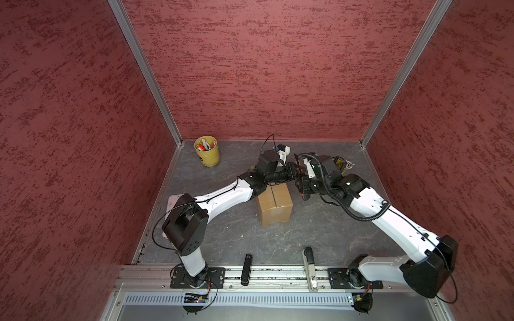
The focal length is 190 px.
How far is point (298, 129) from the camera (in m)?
1.195
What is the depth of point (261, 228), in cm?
88.6
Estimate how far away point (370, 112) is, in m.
1.107
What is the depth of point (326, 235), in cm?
86.9
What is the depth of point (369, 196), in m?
0.499
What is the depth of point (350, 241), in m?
0.855
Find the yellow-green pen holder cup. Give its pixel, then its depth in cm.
(209, 156), 100.2 cm
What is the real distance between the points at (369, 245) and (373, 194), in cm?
47.5
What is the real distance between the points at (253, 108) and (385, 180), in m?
0.832
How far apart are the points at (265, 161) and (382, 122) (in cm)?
85.0
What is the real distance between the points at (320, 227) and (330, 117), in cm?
61.7
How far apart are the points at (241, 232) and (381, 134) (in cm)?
93.8
